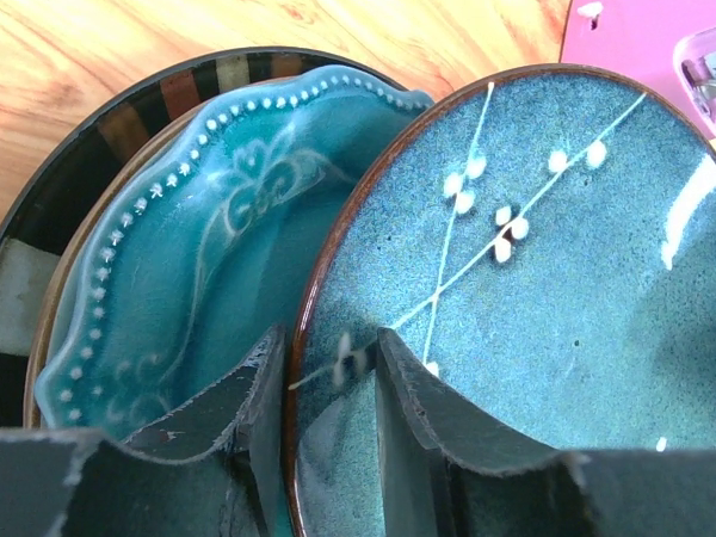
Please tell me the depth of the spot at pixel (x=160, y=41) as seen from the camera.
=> Roughly 16.6 cm from the viewpoint.
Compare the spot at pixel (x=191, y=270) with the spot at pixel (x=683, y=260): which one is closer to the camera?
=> The spot at pixel (x=191, y=270).
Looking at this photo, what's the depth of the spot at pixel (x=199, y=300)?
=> That's 13.6 cm.
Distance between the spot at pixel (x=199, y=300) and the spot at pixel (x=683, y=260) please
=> They're about 17.9 cm apart.
